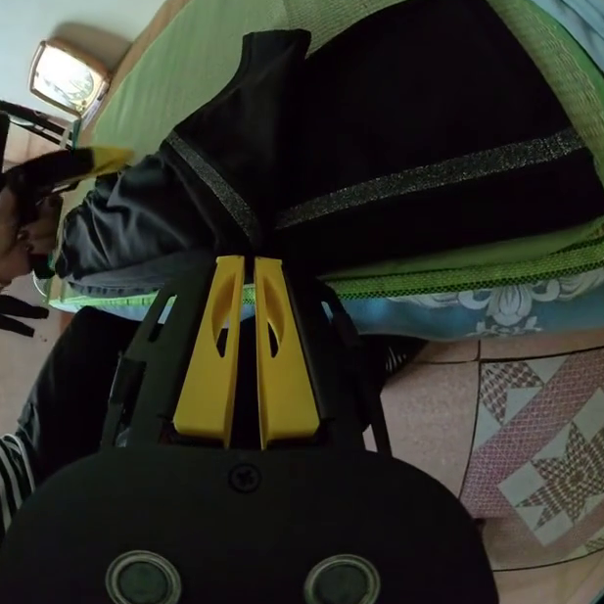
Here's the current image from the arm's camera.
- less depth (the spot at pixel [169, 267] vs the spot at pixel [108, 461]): The spot at pixel [108, 461].
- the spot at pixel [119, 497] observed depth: 39 mm.
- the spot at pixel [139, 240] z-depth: 363 mm.
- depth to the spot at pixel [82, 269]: 571 mm.
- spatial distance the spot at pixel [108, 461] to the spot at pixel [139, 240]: 402 mm.
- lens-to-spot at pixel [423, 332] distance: 215 mm.
